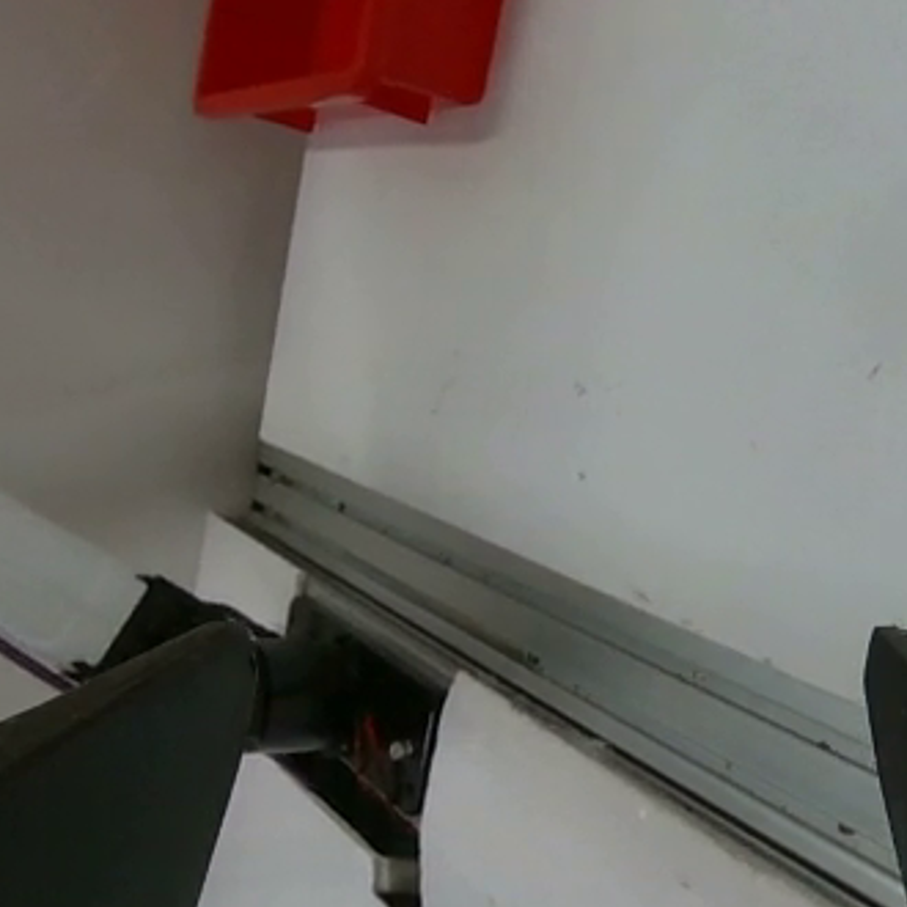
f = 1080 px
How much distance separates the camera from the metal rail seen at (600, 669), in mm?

466

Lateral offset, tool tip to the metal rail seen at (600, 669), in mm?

right 6

